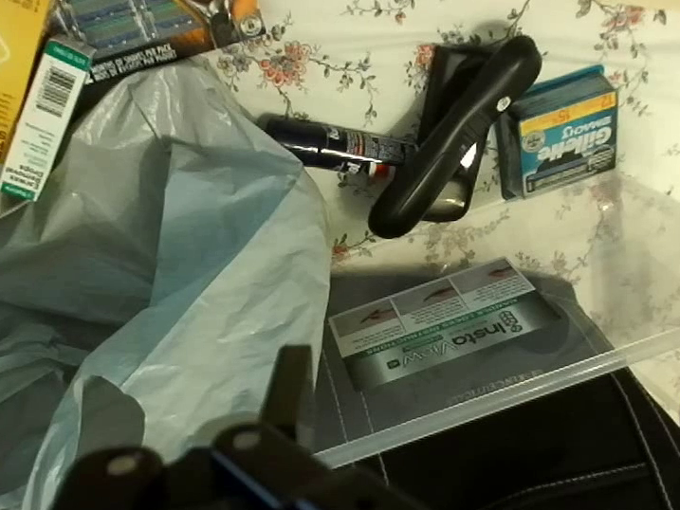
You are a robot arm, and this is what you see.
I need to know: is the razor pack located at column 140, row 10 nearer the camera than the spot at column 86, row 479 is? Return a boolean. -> false
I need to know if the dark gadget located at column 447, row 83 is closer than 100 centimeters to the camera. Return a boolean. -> true
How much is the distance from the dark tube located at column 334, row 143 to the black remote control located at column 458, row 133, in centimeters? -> That's roughly 9.9 centimeters.
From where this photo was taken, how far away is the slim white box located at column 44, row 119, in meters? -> It's about 0.454 meters away.
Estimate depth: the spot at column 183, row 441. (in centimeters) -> 41.3 centimeters from the camera.
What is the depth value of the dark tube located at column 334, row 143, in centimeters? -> Maybe 56.4 centimeters.
